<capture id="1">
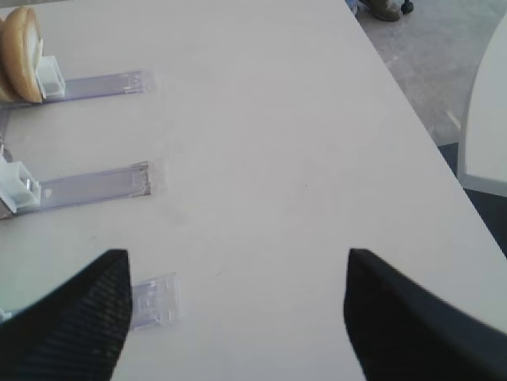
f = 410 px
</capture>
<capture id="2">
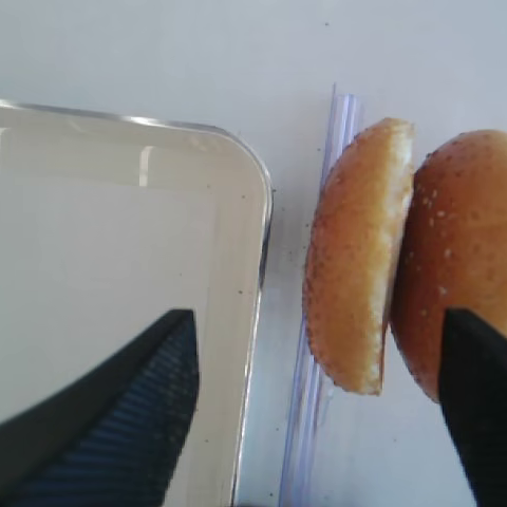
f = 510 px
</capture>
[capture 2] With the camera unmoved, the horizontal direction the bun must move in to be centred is left.
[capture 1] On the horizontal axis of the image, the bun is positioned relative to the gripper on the left.
